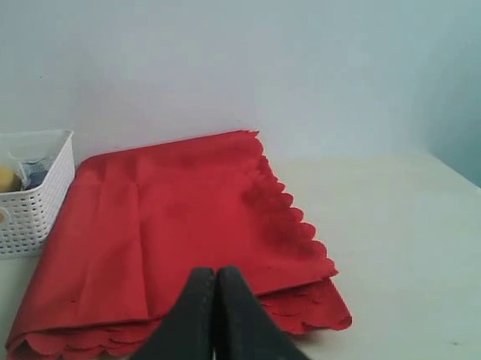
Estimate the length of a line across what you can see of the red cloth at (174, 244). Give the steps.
Physical size ≈ 30.5 cm
Edges: (38, 262), (314, 227)
Apparent size = √((314 - 38)² + (262 - 227)²) = 278 px
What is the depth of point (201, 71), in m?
0.637
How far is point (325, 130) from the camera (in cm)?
70.0
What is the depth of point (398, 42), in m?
0.640
